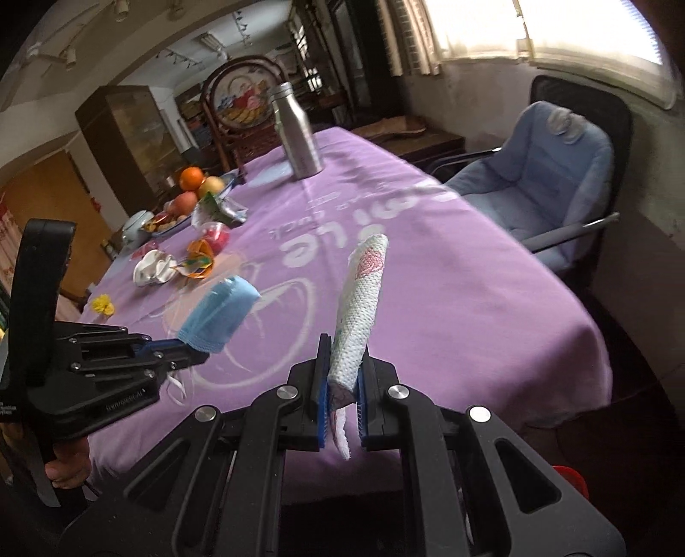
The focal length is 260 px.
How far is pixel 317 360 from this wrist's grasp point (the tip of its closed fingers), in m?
0.034

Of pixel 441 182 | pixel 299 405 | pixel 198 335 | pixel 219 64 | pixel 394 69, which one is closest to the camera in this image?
pixel 299 405

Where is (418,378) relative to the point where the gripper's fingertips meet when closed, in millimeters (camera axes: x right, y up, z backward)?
(48, -33, -31)

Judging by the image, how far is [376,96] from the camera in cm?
151.6

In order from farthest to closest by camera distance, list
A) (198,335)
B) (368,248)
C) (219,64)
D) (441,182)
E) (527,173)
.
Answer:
1. (219,64)
2. (441,182)
3. (527,173)
4. (198,335)
5. (368,248)

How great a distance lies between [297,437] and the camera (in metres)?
0.065

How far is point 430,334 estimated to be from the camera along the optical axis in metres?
0.181

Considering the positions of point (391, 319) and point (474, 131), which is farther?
point (474, 131)

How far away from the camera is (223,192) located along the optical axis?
623 mm

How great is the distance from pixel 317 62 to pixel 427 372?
3.138 m

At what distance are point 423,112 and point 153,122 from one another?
3124mm

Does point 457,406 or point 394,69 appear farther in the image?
point 394,69

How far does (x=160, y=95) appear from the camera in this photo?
289.6 centimetres

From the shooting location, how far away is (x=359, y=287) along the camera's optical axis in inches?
4.62

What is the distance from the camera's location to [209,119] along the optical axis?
0.581m

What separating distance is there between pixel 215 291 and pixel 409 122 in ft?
5.027

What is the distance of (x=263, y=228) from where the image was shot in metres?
0.406

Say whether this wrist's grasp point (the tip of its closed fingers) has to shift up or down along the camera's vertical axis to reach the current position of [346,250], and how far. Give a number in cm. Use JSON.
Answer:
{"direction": "up", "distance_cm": 6.3}

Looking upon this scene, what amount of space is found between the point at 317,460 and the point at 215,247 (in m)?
0.348

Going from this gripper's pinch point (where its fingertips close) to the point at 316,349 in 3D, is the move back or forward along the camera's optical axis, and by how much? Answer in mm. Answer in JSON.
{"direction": "forward", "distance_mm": 79}

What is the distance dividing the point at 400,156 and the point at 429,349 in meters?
1.195

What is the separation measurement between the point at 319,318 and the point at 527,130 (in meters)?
0.808

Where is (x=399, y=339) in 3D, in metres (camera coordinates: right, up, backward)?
(0.041, -0.048, -0.189)

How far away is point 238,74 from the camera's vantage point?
529 millimetres

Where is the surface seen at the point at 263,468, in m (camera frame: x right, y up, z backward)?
(-0.019, -0.046, -0.048)

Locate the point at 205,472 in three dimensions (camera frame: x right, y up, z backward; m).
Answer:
(-0.036, -0.052, -0.047)

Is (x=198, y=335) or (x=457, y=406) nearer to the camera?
(x=457, y=406)
